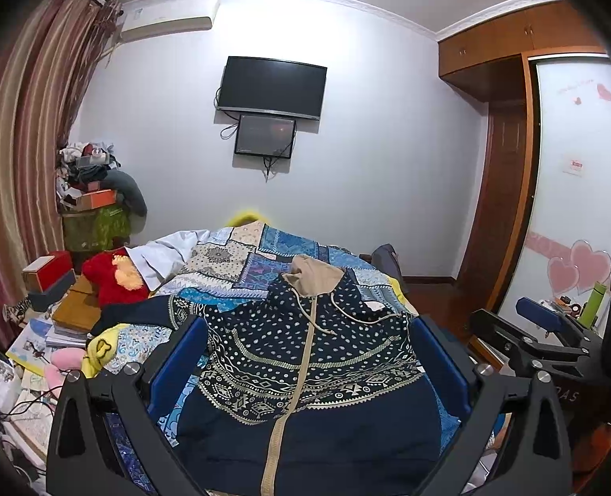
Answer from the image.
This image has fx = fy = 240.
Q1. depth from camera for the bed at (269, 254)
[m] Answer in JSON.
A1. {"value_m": 1.001}

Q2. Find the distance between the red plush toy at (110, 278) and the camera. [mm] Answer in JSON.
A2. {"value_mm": 548}

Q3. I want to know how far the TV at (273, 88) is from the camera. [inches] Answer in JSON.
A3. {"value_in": 56.6}

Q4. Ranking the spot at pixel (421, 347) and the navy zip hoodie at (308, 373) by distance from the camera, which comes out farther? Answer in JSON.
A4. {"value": "navy zip hoodie at (308, 373)"}

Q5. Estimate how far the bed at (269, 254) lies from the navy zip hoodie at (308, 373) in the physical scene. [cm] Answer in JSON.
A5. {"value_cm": 64.1}

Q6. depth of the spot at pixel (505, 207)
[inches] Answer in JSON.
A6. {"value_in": 64.2}

